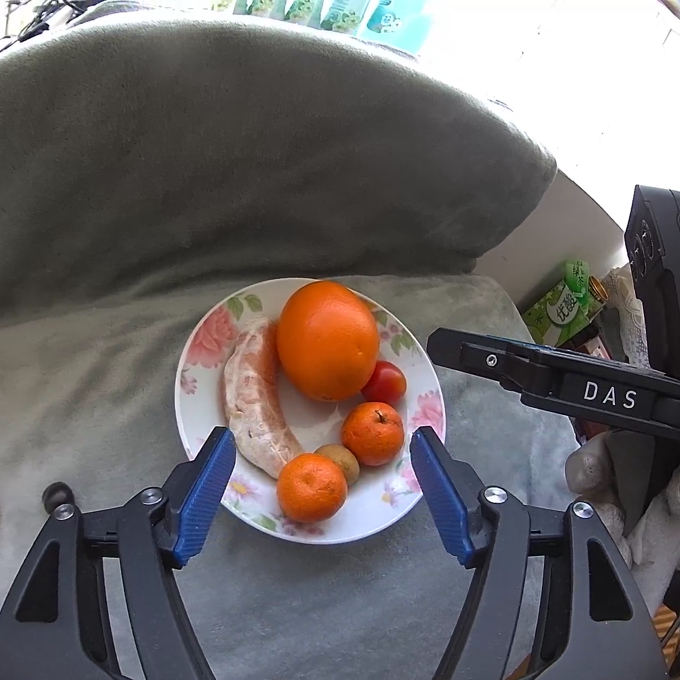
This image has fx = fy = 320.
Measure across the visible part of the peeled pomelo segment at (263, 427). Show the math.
True span ≈ 9.1 cm
Endpoints: (243, 333), (274, 479)
Span in the image = √((274 - 243)² + (479 - 333)²) = 149 px
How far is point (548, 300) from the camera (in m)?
0.594
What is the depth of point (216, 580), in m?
0.144
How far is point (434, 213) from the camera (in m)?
0.284
